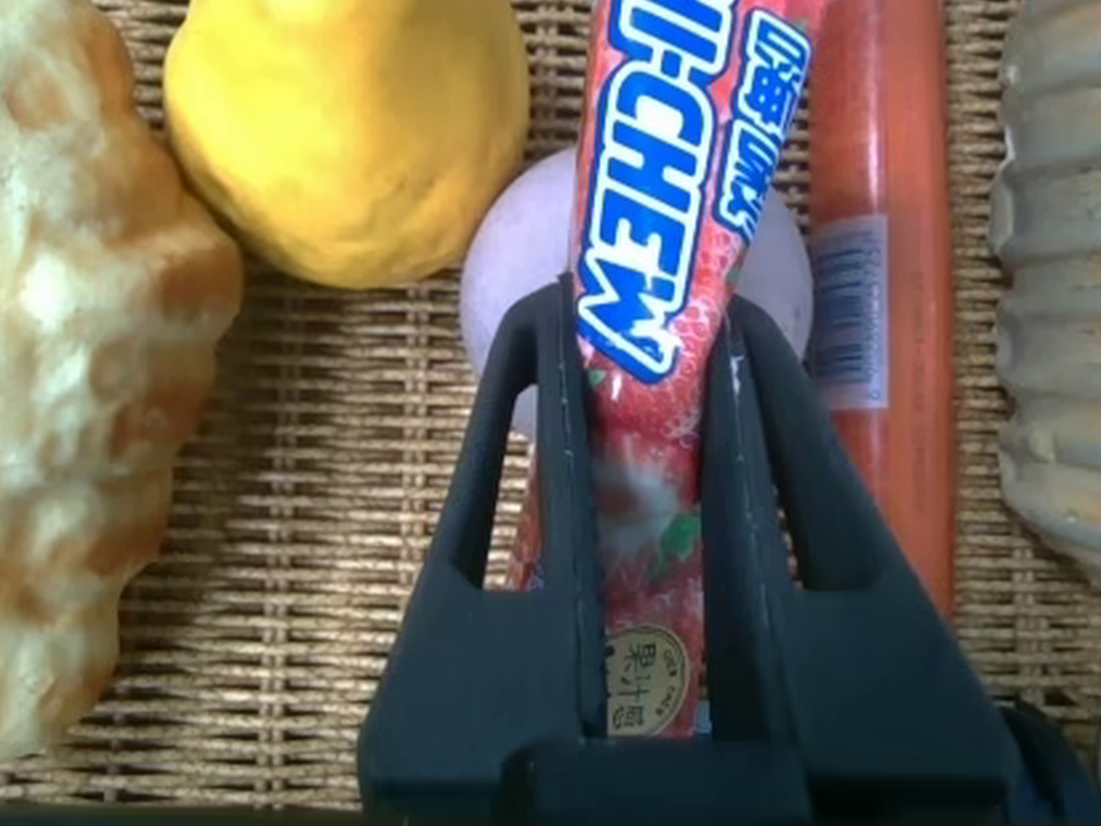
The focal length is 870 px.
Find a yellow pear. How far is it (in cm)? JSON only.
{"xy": [347, 94], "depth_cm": 13.6}
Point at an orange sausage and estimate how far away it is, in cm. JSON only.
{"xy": [889, 267], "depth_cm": 17.9}
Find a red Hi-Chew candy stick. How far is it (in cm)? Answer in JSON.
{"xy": [659, 185], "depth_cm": 10.2}
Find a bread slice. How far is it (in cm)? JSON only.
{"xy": [14, 323], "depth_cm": 12.7}
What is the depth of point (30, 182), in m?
0.129
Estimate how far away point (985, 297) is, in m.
0.207
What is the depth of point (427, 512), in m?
0.195
